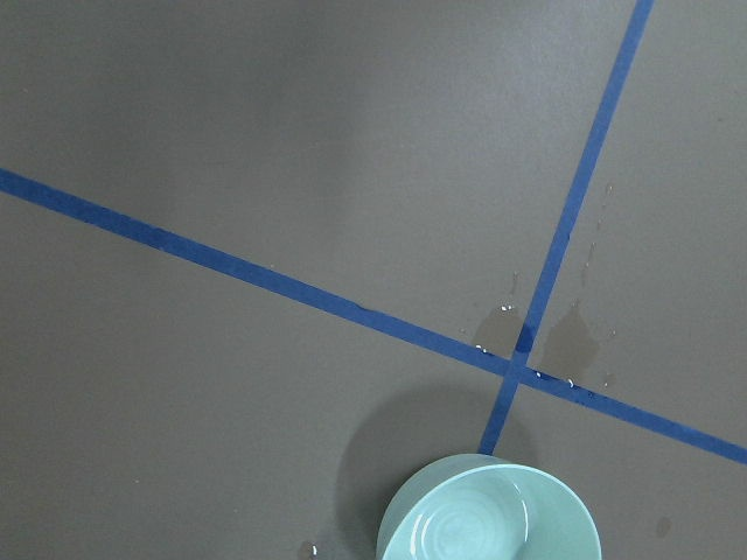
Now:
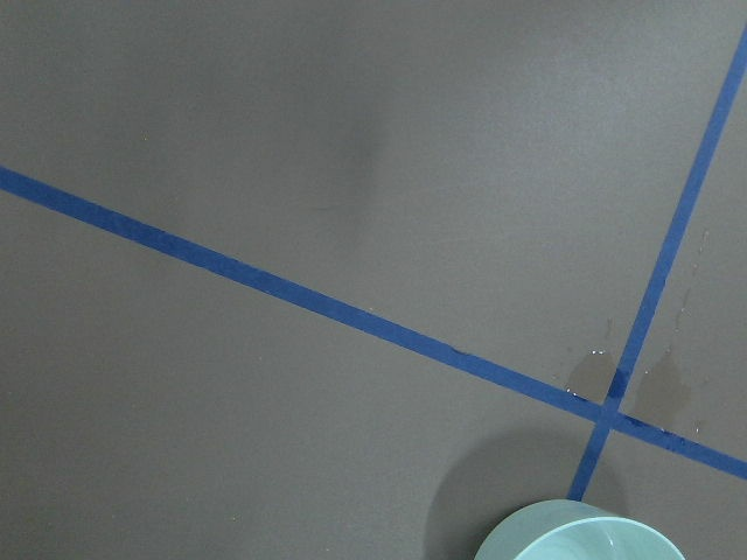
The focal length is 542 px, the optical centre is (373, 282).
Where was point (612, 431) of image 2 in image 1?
[520, 385]
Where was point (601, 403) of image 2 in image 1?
[509, 357]
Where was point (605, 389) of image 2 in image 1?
[512, 343]
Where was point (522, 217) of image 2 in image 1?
[424, 173]
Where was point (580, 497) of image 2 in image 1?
[491, 451]
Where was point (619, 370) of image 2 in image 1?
[526, 325]
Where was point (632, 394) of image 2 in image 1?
[539, 349]
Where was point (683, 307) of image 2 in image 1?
[588, 261]
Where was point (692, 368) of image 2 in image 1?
[599, 321]
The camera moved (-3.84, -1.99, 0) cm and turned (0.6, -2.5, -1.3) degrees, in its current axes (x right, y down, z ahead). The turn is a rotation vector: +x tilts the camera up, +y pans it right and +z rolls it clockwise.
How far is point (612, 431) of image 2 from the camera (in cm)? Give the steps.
Same point in image 1: (520, 385)
Lens distortion: small
Without the rotation = (520, 385) rotated by (-0.6, 2.5, 1.3) degrees = (544, 396)
Shift in x = 544 − 612 = -68 px
Pixels from centre = 544 − 373 = 171 px
Depth = (focal length × move right − pixels from centre × move ahead) ÷ shift = (542 × (-3.84) − 171 × 0) ÷ (-68) = (-2081.28 − 0) ÷ (-68) = -2081.28 ÷ (-68) = 30.6 cm
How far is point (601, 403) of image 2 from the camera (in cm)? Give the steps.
Same point in image 1: (509, 357)
Lens distortion: small
Without the rotation = (509, 357) rotated by (-0.6, 2.5, 1.3) degrees = (533, 367)
Shift in x = 533 − 601 = -68 px
Pixels from centre = 533 − 373 = 160 px
Depth = (focal length × move right − pixels from centre × move ahead) ÷ shift = (542 × (-3.84) − 160 × 0) ÷ (-68) = (-2081.28 − 0) ÷ (-68) = -2081.28 ÷ (-68) = 30.6 cm
